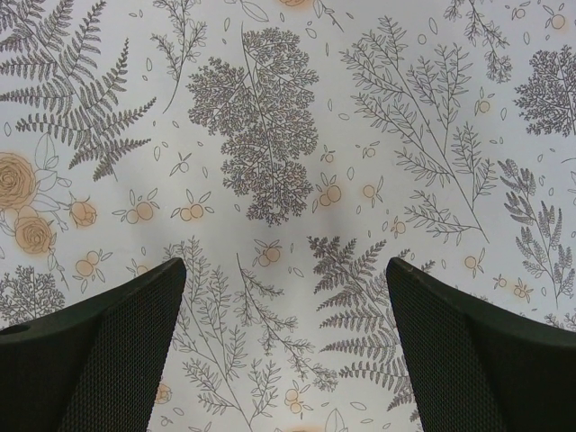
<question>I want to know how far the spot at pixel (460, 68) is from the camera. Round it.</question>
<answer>The depth is 24 cm.</answer>
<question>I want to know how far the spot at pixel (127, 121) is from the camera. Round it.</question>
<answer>The depth is 24 cm.</answer>
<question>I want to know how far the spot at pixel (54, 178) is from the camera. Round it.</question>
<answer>The depth is 25 cm.</answer>
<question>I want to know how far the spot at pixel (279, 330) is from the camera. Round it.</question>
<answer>The depth is 25 cm.</answer>
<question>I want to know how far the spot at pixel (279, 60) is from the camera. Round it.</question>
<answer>The depth is 24 cm.</answer>
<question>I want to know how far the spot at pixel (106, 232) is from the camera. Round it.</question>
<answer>The depth is 25 cm.</answer>
